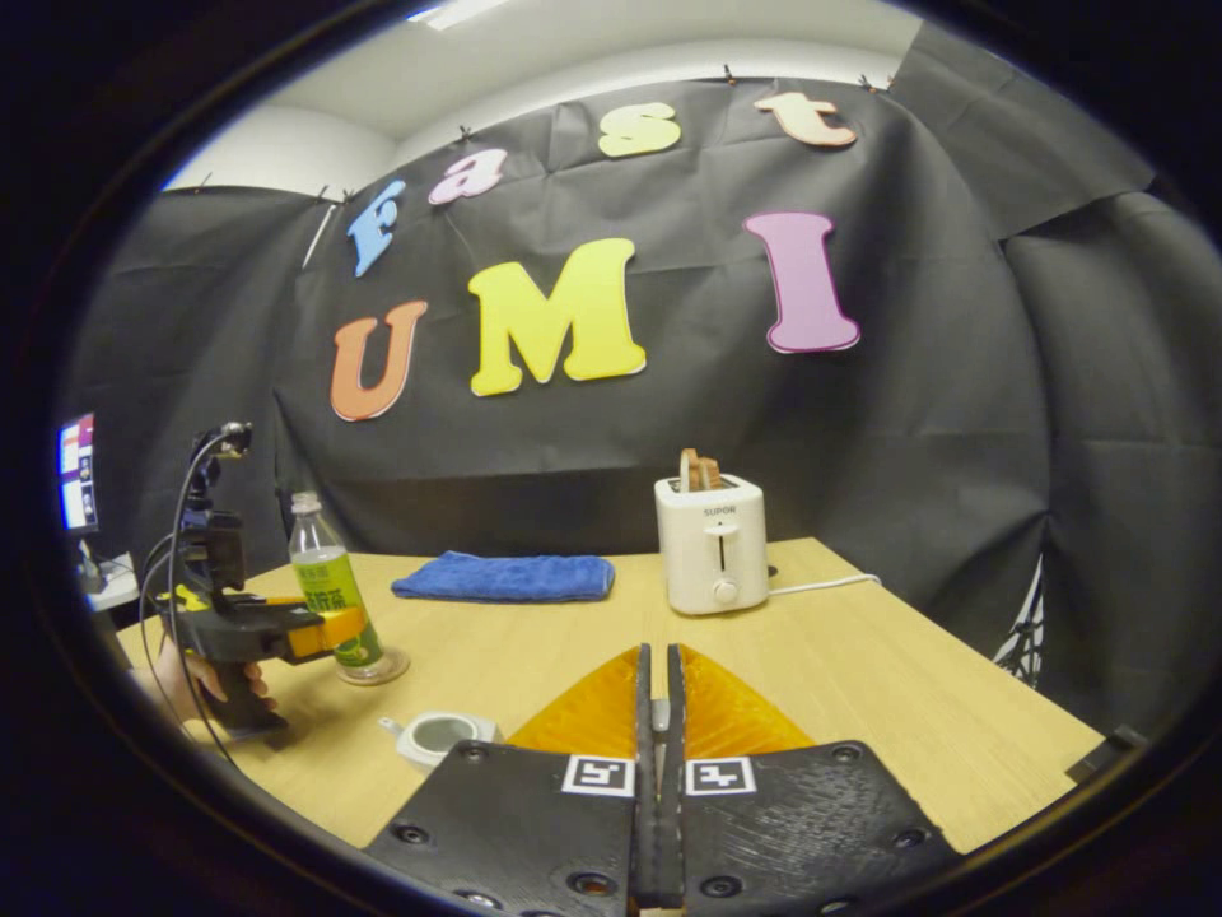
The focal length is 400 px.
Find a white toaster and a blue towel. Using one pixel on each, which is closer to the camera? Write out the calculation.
White toaster: at (709, 520), depth ≈ 45.0 cm
Blue towel: at (461, 577), depth ≈ 56.9 cm
Comparison: 45.0 < 56.9
Closer to the camera: white toaster
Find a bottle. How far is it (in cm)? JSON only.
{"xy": [371, 664], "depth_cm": 27.4}
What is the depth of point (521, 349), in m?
0.71
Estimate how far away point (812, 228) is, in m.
0.57
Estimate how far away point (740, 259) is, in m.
0.62
